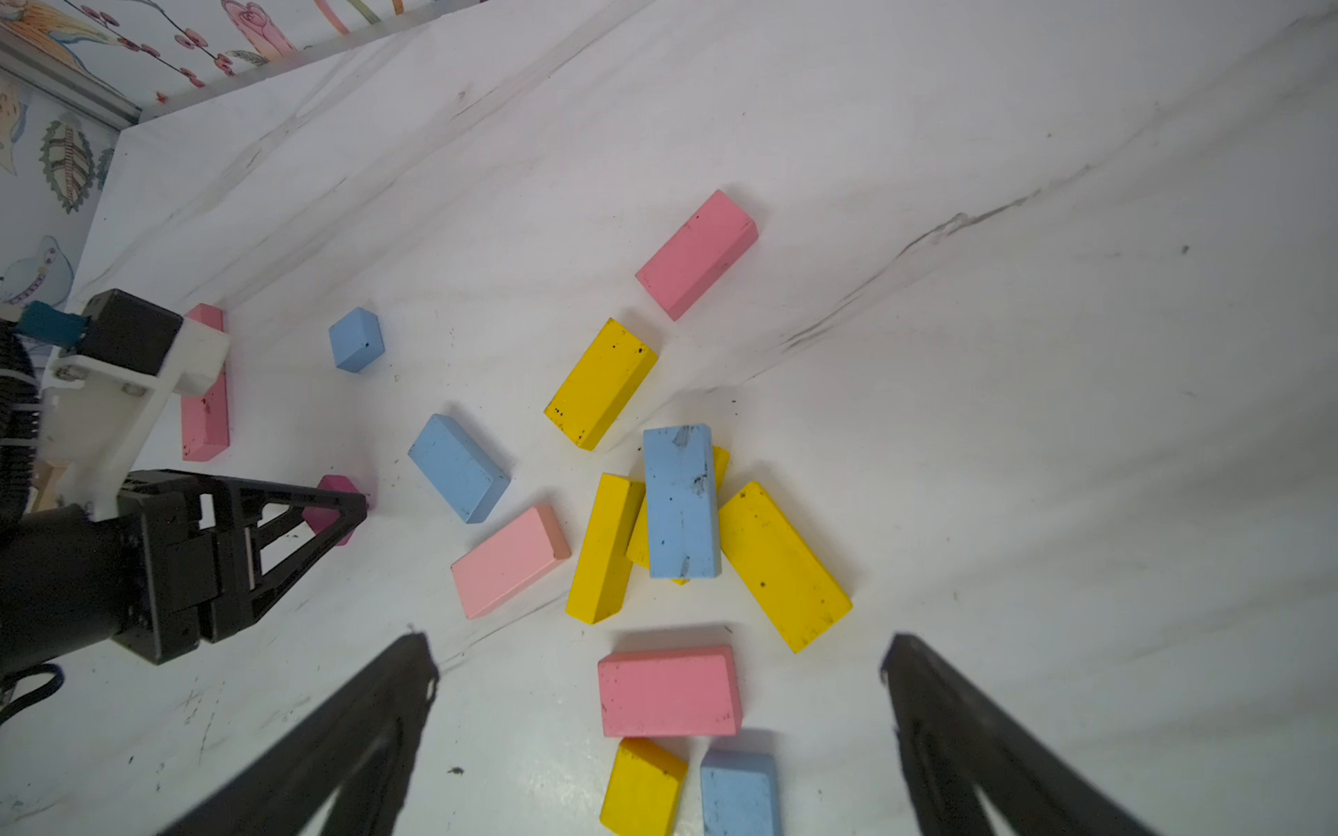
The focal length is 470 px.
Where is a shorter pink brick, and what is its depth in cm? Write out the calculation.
Position in the image: (523, 552)
Opposite edges: (458, 596), (559, 526)
Span in the image = √((559 - 458)² + (596 - 526)²) = 123 px
Actual span ≈ 6.4 cm
Depth = focal length × actual span / span in the image = 470 × 6.4 / 123 = 24.5 cm
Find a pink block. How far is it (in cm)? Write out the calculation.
Position in the image: (718, 233)
Opposite edges: (655, 299), (741, 209)
Span in the image = √((741 - 655)² + (299 - 209)²) = 124 px
Actual span ≈ 6.0 cm
Depth = focal length × actual span / span in the image = 470 × 6.0 / 124 = 22.7 cm
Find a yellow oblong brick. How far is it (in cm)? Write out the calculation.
Position in the image: (796, 590)
Opposite edges: (748, 587), (805, 543)
Span in the image = √((805 - 748)² + (587 - 543)²) = 72 px
Actual span ≈ 3.0 cm
Depth = focal length × actual span / span in the image = 470 × 3.0 / 72 = 19.6 cm
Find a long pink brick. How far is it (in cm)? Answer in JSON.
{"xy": [202, 410], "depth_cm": 35.3}
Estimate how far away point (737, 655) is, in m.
0.210
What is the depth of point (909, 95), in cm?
23.4
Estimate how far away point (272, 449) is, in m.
0.341
